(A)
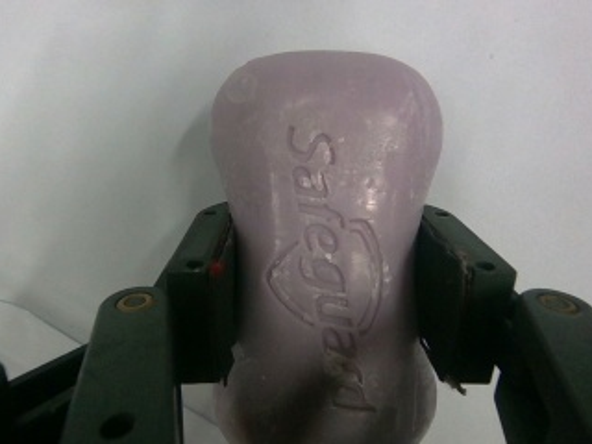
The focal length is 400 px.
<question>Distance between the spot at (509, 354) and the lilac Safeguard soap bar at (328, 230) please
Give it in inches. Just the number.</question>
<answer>1.5</answer>
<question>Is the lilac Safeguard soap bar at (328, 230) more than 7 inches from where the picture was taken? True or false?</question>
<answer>false</answer>
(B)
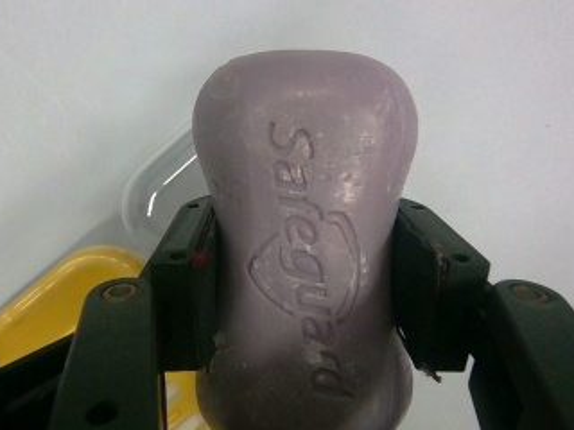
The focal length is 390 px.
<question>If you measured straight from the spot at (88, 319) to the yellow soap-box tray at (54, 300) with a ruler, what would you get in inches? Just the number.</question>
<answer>4.3</answer>
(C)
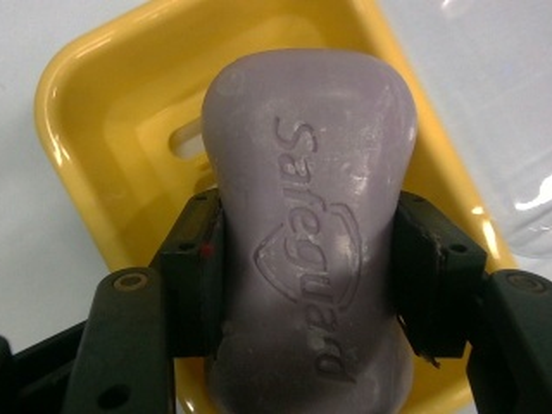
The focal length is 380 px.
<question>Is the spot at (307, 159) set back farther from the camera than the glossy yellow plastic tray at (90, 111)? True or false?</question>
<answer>false</answer>
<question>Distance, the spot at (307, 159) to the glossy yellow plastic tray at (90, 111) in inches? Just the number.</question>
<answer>2.7</answer>
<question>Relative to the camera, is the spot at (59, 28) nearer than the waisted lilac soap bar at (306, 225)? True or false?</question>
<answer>false</answer>
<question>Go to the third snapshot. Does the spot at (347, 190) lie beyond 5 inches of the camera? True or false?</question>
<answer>false</answer>
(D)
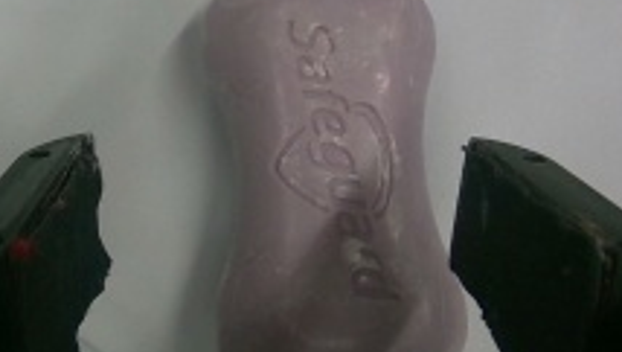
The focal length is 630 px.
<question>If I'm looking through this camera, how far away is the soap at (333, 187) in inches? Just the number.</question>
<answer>4.9</answer>
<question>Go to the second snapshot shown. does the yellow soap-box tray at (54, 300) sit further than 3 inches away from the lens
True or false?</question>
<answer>true</answer>
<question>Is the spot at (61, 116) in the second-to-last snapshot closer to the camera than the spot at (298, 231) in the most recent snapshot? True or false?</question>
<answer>true</answer>
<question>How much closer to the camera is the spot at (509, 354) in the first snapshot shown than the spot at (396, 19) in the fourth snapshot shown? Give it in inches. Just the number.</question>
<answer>2.6</answer>
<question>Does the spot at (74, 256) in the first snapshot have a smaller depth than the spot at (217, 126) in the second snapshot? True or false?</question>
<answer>false</answer>
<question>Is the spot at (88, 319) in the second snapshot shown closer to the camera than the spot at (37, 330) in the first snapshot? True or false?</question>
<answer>true</answer>
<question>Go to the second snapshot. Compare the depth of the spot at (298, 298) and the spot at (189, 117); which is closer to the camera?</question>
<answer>spot at (298, 298)</answer>
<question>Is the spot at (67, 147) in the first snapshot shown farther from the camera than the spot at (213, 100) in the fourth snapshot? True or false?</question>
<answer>false</answer>
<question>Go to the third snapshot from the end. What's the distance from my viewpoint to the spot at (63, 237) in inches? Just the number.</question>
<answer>7.0</answer>
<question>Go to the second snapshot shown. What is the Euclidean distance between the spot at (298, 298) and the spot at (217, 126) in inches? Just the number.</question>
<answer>1.4</answer>
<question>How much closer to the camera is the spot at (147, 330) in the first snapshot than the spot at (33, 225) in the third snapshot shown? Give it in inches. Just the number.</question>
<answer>2.6</answer>
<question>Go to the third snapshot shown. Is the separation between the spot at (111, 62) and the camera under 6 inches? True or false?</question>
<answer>true</answer>
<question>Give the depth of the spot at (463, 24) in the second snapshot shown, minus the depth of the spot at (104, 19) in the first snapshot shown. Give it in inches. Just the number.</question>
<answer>3.2</answer>
